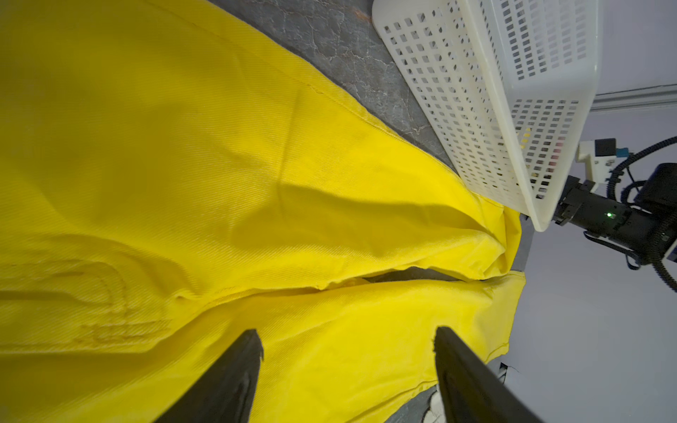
by how far is the yellow cloth at 208,190 above or below the gripper axis in the wrist cam image
(in cm)
3.3 cm up

by how far is the white slotted plastic basket at 471,84 above or below the gripper axis in the wrist cam image
(in cm)
8.5 cm up

What's the along-axis gap between the gripper tips and the yellow cloth at 208,190, in cm?
approximately 6.9 cm

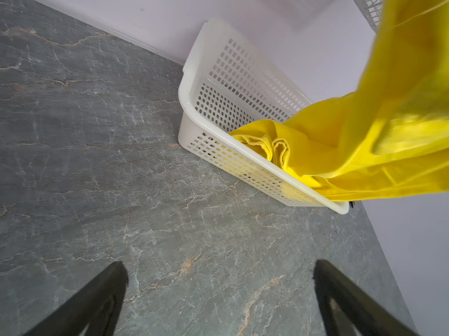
by how far is the white slotted plastic basket at 236,90 above or below the gripper axis in the wrist cam image
(in cm)
3.6 cm up

What's the along-axis gap between the gripper tips and the white slotted plastic basket at 236,90, in cm?
approximately 40.6 cm

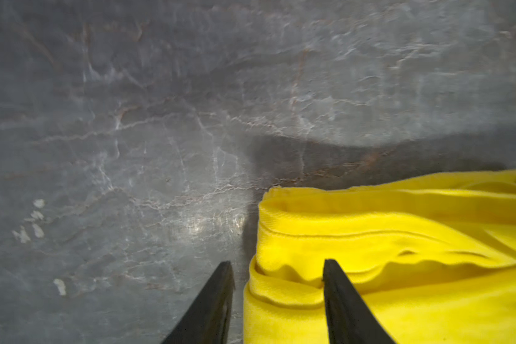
What's the along-axis gap between the gripper tips and the yellow cloth at 447,246, in cm?
approximately 4.4 cm

